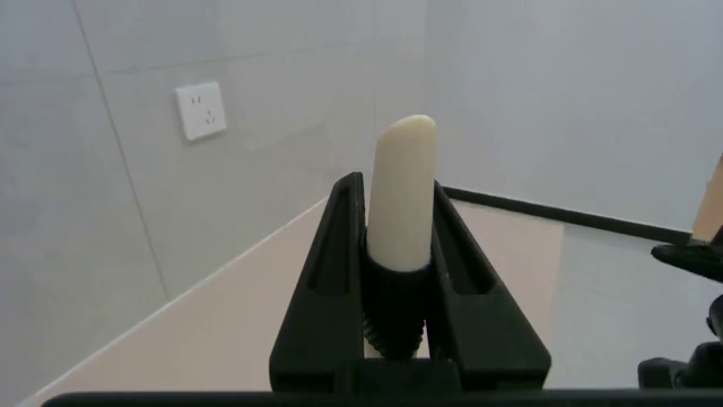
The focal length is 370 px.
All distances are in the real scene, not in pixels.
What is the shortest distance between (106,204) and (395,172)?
0.59m

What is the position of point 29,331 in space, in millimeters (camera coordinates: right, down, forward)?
(-428, 158, 477)

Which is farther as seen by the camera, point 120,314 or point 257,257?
point 257,257

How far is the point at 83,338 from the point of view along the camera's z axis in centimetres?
53.9

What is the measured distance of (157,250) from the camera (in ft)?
2.04

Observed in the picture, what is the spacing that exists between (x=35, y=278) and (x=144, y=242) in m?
0.15

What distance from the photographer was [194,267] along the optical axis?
27.54 inches

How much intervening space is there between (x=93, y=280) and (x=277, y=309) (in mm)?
277

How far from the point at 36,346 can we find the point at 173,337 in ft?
0.54

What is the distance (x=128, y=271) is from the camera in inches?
22.99

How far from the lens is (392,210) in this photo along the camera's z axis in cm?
8.2

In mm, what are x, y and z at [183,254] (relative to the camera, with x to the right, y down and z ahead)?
(-322, 83, 669)

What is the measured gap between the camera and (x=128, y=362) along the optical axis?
0.54m

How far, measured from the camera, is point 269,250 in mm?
818

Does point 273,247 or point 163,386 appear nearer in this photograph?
point 163,386

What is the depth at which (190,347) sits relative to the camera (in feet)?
1.85

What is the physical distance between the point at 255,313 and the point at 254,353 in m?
0.09

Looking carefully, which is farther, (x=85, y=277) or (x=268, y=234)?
(x=268, y=234)

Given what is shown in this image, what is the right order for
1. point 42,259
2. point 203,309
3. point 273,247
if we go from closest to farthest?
point 42,259, point 203,309, point 273,247

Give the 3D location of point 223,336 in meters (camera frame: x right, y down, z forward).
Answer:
(-0.219, 0.202, 0.587)

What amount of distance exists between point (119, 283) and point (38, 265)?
0.12 meters

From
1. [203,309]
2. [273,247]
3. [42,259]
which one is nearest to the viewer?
[42,259]

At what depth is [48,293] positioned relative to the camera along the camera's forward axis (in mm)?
488
